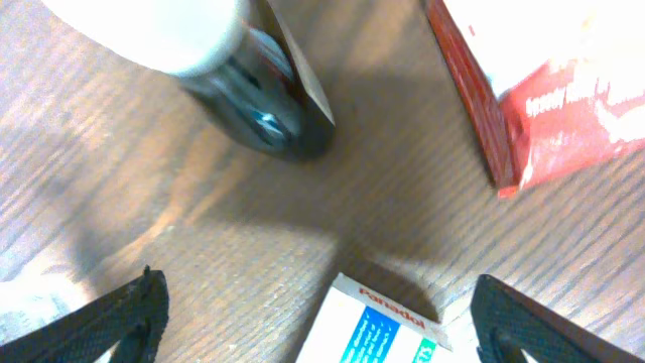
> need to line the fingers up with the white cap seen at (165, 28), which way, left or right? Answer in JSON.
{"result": "left"}
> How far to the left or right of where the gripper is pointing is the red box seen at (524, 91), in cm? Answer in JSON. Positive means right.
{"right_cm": 6.8}
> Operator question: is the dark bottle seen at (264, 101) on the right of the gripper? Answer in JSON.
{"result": false}
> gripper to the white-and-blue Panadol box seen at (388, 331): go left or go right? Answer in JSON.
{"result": "right"}
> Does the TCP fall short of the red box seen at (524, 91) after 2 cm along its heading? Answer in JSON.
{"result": true}
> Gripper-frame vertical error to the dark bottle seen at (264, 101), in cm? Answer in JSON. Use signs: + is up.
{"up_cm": 5.4}
